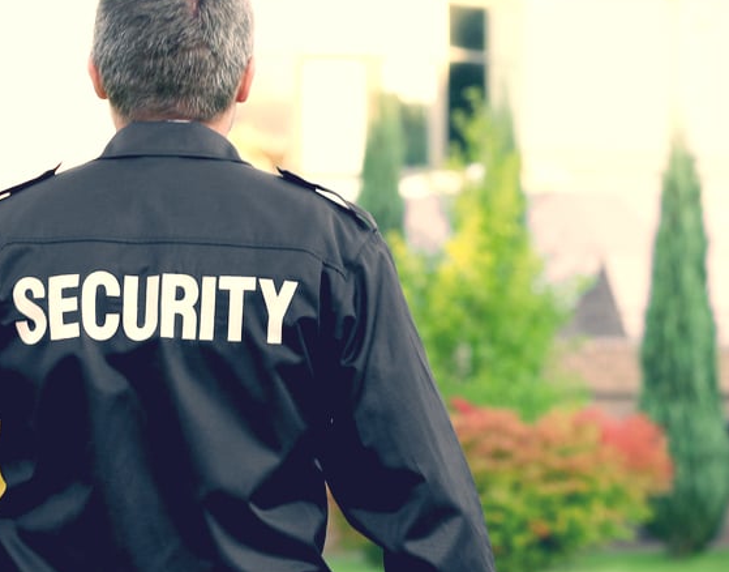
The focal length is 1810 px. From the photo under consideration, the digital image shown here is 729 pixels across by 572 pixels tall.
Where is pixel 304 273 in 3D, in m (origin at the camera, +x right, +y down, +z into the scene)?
(-0.09, -0.02, 2.57)

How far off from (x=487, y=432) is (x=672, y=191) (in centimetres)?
858

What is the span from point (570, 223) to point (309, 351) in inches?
782

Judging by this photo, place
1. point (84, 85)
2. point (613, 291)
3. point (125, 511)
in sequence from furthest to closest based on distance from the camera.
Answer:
point (613, 291), point (84, 85), point (125, 511)

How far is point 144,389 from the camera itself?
2515 millimetres

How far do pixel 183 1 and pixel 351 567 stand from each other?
49.0ft

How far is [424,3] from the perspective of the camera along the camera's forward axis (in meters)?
21.1

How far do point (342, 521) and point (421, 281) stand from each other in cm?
227

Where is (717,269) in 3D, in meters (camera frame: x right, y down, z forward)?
(4.30, -0.20, 22.11)

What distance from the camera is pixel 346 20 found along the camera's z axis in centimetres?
2058

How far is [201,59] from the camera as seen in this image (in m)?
2.61

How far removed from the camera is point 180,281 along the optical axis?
256 cm

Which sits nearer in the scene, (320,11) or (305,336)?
(305,336)

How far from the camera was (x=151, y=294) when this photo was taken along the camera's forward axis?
100 inches

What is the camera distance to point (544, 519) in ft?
37.6

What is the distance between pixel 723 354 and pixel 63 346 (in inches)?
717

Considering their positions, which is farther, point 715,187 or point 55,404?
point 715,187

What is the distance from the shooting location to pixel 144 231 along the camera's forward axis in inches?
102

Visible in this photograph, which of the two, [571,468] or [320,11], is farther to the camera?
[320,11]

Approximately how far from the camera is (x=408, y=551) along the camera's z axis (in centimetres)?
254

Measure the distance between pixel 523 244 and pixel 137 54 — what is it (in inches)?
439

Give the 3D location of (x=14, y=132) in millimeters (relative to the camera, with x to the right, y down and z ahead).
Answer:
(-3737, -1638, 19325)

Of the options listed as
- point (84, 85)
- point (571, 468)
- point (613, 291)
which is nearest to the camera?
point (571, 468)
